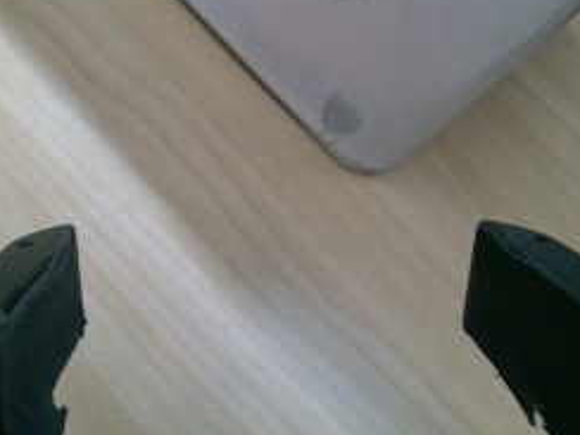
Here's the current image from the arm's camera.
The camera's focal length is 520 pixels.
**In this picture, how far from the camera is the surface at (300, 229)? Answer in a sentence.**
The surface at (300, 229) has a depth from the camera of 213 mm.

**Which is closer to the camera if you compare the surface at (391, 24) and the surface at (350, 134)? Answer in a sentence.**
Of the surface at (391, 24) and the surface at (350, 134), the camera is closer to the surface at (391, 24).

**Which has the larger distance to the camera, the surface at (476, 181) or the surface at (312, 248)? Answer in a sentence.**
Between the surface at (312, 248) and the surface at (476, 181), the one that lies farther from the camera is the surface at (476, 181).

**Give the depth of the surface at (13, 162) relative to the camera. Answer in a sentence.**
The surface at (13, 162) lies at roughly 174 mm from the camera.

